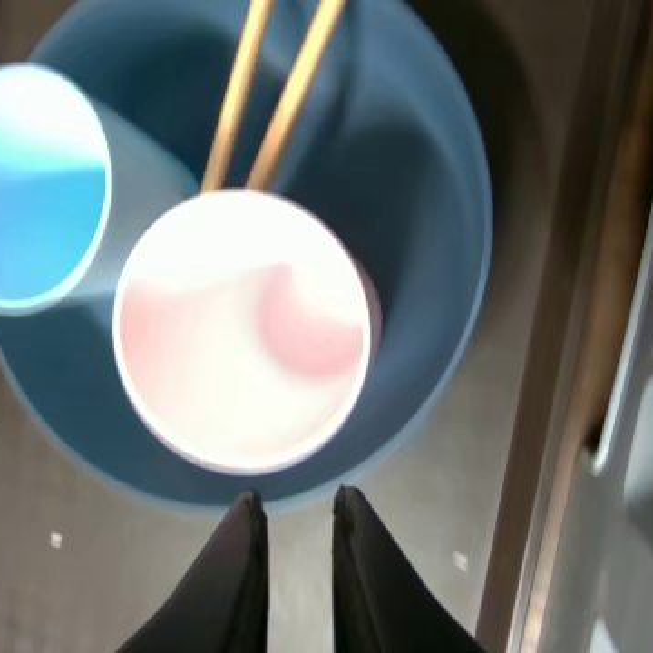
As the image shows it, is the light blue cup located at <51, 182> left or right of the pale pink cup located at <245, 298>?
Left.
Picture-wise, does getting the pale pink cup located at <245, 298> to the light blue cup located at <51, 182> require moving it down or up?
Up.
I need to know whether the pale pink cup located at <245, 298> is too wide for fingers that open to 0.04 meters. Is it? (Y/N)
Y.
